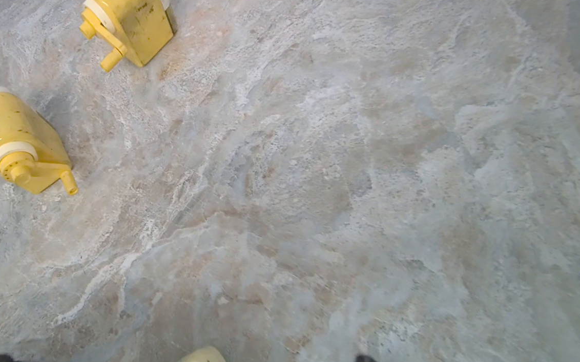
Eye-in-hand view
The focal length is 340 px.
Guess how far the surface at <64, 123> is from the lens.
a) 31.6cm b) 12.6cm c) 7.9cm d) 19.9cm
a
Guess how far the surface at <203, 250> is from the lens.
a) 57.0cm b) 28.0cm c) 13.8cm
b
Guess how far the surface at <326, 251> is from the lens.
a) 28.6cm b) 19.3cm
a
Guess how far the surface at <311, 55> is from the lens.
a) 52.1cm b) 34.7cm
b
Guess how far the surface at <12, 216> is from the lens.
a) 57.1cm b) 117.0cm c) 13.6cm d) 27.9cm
d
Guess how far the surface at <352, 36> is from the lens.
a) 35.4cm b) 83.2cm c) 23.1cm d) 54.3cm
a
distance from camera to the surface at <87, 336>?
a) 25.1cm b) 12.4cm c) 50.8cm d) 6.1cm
a
